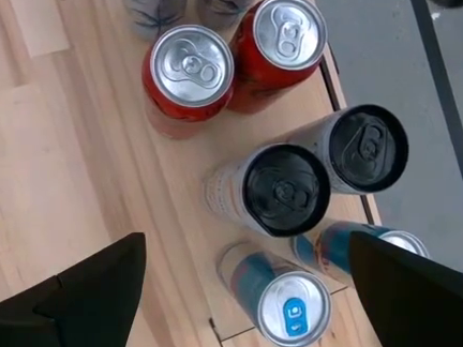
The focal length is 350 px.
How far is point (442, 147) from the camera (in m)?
1.436
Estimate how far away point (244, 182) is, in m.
0.202
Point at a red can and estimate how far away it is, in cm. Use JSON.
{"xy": [279, 42], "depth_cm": 23.9}
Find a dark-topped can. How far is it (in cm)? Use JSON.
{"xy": [357, 140], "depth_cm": 21.7}
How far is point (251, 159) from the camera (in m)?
0.204
